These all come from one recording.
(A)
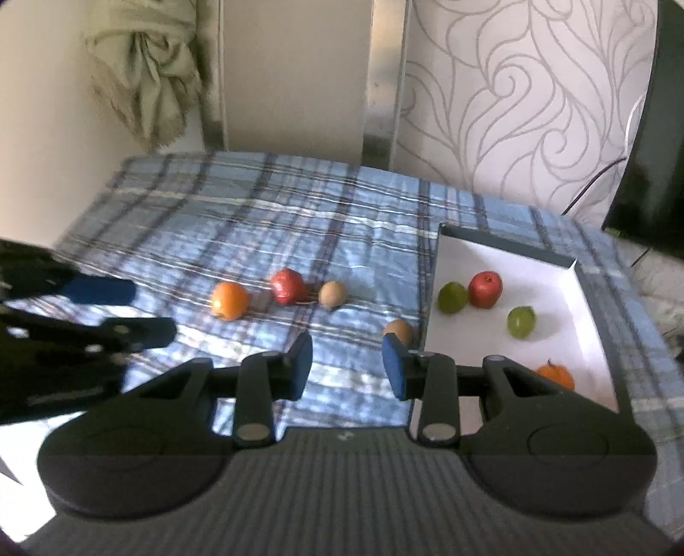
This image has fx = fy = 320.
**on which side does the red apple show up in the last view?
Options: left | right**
right

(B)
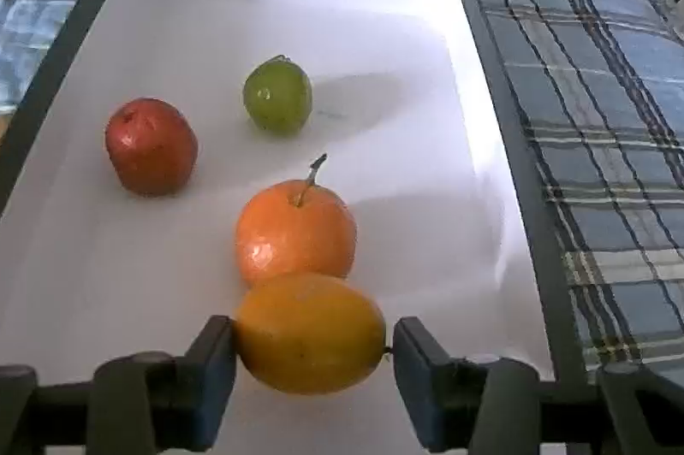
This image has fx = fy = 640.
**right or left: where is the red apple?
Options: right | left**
left

